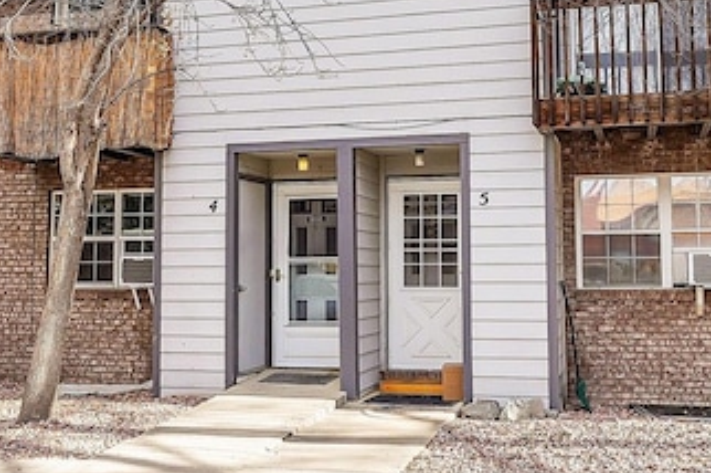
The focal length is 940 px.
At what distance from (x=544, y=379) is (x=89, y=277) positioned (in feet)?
18.6

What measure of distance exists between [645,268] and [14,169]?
7.69 metres

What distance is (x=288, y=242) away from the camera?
11.5 metres

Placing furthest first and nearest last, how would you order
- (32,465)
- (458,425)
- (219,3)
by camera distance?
1. (219,3)
2. (458,425)
3. (32,465)

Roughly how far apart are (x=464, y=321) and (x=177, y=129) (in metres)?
3.84

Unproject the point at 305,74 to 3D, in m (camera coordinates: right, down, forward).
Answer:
(-0.54, -1.76, 10.17)

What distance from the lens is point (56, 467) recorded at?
7.30 meters

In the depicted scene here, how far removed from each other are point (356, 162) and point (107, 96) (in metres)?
2.64

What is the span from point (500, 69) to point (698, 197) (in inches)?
97.3

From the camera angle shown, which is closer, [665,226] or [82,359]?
[665,226]

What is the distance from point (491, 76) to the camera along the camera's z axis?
9550 millimetres

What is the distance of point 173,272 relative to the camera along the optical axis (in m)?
10.5

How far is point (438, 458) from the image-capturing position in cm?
742

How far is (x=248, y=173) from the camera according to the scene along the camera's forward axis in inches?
427

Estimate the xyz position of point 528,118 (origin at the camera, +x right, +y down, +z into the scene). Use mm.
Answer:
(1753, -1194, 9425)

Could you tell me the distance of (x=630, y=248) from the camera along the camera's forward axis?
32.5 feet

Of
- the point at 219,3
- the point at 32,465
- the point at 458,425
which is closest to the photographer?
the point at 32,465

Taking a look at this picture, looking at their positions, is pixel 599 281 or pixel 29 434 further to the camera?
pixel 599 281

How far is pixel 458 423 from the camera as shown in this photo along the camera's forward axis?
884cm

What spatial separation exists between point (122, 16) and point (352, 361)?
13.6 ft

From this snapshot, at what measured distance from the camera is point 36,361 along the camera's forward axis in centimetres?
891

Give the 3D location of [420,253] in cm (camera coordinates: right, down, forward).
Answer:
(76, 19, 1098)
